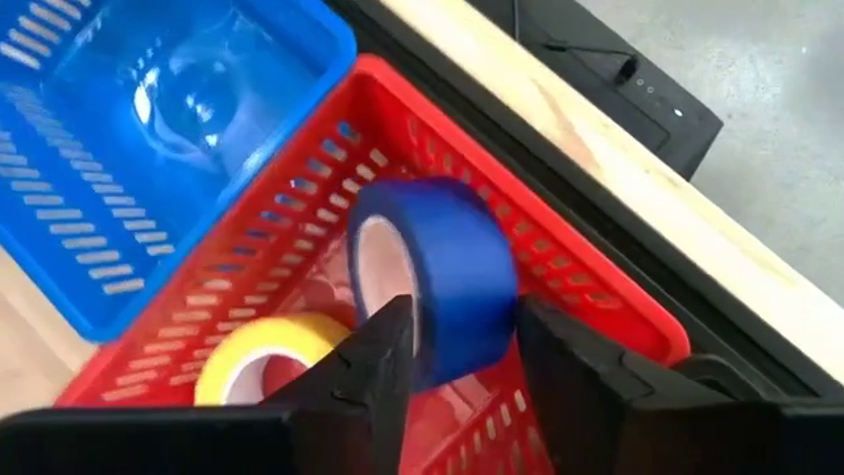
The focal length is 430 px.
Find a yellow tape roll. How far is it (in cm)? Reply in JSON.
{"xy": [300, 337], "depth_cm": 14.2}
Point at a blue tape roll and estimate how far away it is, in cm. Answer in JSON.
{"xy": [429, 246], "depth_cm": 10.1}
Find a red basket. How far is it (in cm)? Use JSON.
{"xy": [265, 268], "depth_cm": 14.9}
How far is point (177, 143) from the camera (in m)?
0.18
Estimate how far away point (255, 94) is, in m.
0.18
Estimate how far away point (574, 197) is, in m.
0.14
